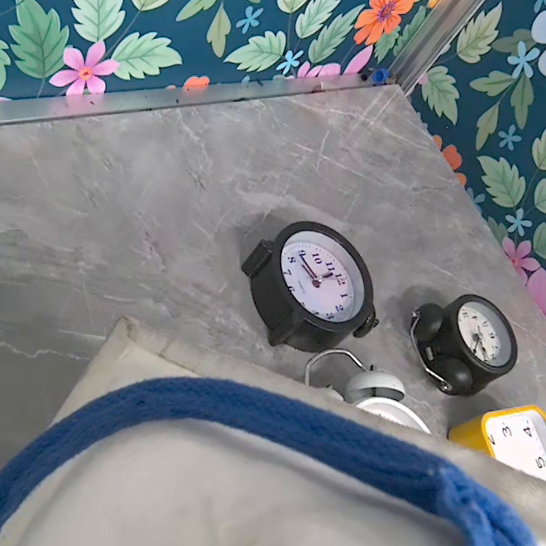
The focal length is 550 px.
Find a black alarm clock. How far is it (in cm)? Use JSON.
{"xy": [308, 275], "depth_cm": 48.2}
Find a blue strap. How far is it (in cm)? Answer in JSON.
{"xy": [452, 499], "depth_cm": 9.0}
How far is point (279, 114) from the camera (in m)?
0.614
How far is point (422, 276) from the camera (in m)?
0.606
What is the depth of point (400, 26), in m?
0.683
